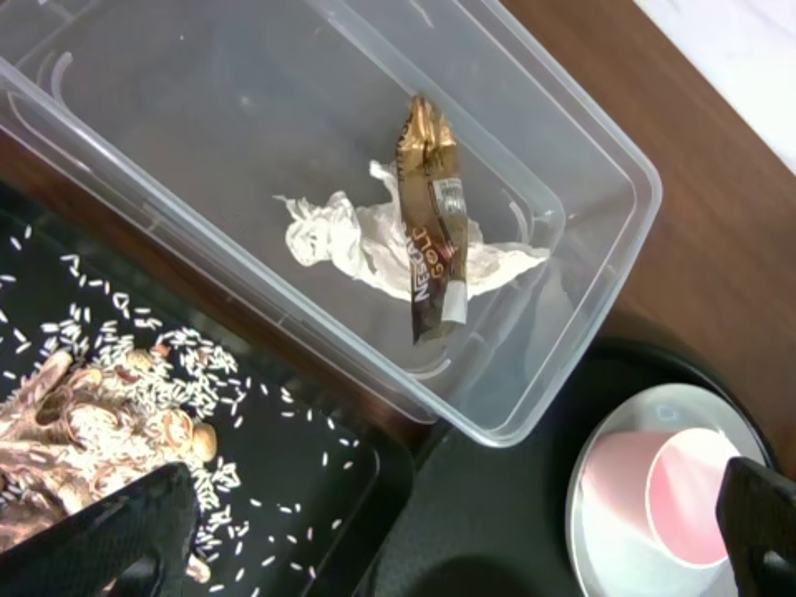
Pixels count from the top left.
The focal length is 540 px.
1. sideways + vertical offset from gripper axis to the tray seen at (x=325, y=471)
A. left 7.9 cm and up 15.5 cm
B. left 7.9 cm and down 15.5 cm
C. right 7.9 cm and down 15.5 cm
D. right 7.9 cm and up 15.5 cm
B
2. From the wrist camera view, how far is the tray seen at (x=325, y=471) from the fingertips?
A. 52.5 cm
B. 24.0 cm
B
